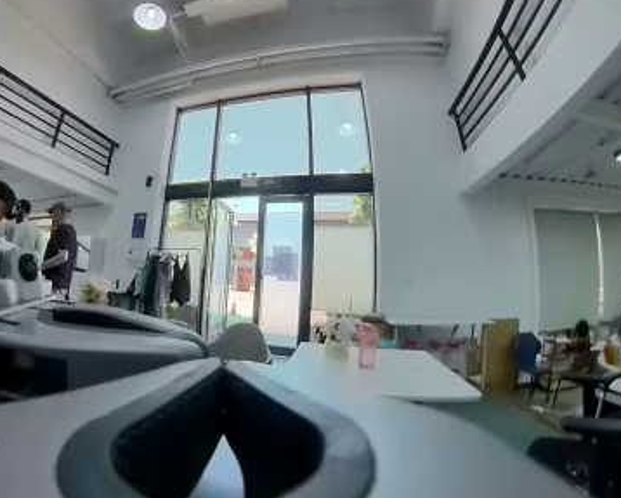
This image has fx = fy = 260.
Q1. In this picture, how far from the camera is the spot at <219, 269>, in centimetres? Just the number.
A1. 416.7

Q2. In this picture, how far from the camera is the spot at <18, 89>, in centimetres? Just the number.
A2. 170.8

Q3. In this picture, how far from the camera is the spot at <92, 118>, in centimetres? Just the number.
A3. 322.1

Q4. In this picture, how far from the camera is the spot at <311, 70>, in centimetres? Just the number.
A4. 400.8

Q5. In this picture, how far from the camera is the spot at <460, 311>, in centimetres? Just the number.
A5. 348.6

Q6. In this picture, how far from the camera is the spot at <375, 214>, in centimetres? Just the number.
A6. 384.9

